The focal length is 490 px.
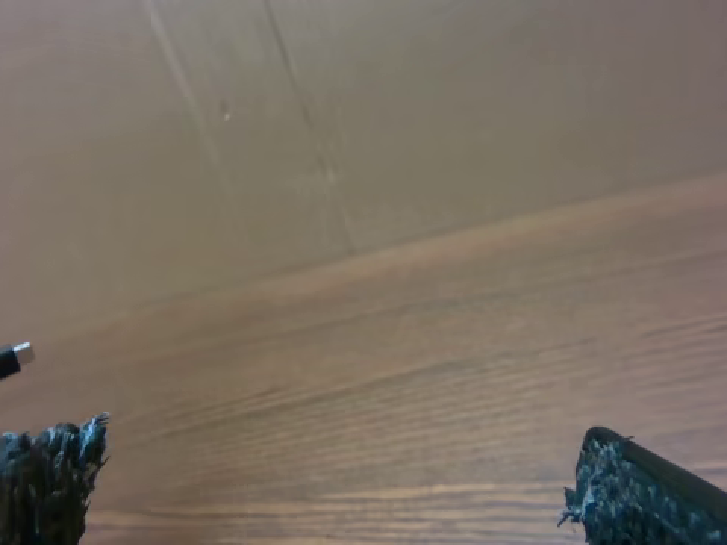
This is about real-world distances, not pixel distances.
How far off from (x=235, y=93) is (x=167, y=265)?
0.280 meters

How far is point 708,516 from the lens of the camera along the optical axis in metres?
0.065

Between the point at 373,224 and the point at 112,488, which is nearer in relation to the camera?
the point at 112,488

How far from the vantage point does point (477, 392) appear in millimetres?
364

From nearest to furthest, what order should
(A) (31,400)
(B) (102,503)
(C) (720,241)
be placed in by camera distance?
(B) (102,503) → (C) (720,241) → (A) (31,400)

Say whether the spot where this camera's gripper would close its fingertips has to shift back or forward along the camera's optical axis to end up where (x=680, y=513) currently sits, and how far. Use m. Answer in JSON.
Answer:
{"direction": "back", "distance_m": 0.025}

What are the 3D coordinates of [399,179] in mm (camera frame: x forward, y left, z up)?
(608, -43, 115)

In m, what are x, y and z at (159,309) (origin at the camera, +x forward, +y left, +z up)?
(0.716, 0.303, -0.055)

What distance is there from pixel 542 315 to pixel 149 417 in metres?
0.378

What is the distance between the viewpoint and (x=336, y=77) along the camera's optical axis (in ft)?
1.852

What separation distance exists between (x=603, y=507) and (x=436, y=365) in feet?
1.049

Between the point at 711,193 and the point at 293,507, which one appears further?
the point at 711,193

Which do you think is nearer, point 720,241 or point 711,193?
point 720,241

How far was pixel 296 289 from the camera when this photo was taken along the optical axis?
622 millimetres

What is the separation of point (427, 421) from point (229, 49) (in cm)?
47.2

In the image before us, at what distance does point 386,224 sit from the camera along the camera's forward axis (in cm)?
63.7

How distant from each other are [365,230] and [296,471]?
1.178ft

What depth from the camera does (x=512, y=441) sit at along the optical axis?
317 millimetres

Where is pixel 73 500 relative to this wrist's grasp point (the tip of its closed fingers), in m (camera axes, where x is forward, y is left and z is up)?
(-0.011, 0.047, -0.006)

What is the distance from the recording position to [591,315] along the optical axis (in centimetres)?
40.0

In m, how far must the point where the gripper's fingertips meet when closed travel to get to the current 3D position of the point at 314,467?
0.276

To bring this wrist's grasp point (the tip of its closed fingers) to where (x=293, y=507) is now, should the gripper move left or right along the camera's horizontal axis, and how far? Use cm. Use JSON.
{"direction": "left", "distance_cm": 4.2}

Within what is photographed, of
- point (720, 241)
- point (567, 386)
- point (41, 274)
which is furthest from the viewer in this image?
point (41, 274)

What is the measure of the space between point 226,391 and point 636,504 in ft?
1.424

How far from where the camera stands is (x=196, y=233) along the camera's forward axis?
0.687 meters

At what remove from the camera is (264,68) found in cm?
57.2

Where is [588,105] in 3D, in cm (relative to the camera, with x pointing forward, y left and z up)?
(53.9, -24.3, 18.1)
